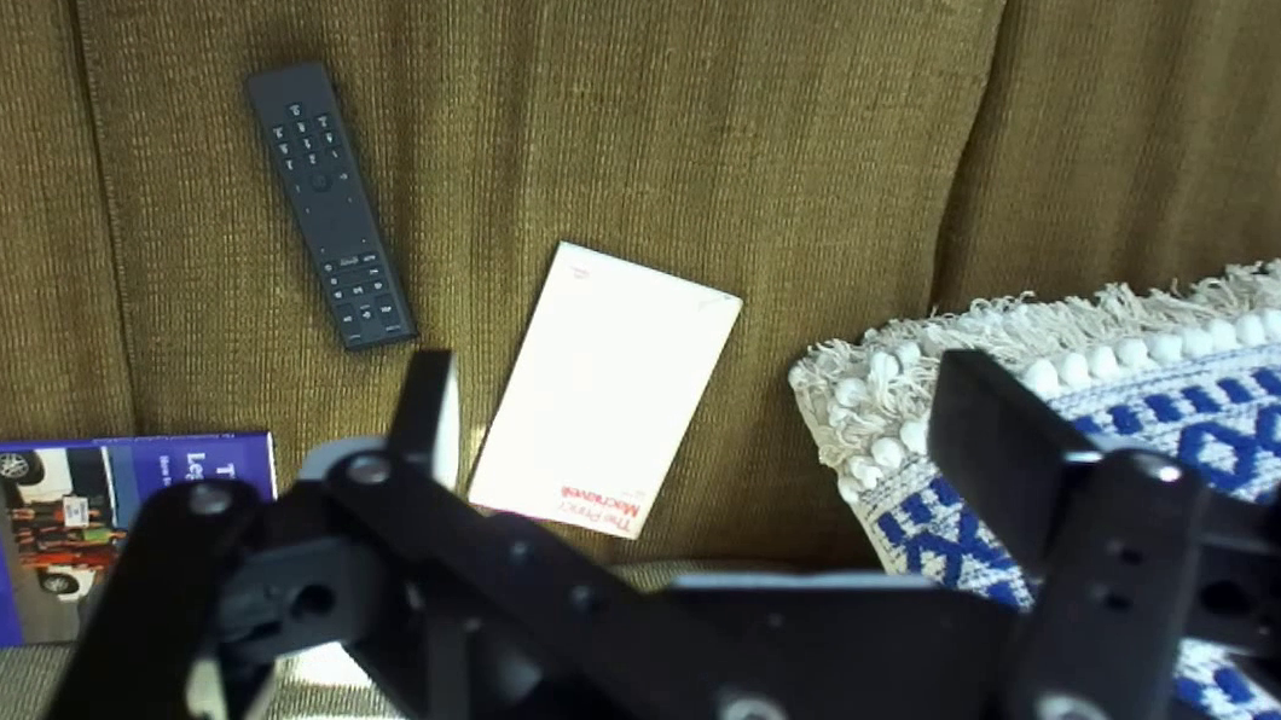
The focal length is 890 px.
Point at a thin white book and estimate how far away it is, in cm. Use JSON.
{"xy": [606, 388], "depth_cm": 58.1}
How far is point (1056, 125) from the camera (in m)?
0.555
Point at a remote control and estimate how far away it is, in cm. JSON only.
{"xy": [330, 207], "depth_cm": 51.3}
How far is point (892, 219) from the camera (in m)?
0.567
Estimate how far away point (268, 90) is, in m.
0.486
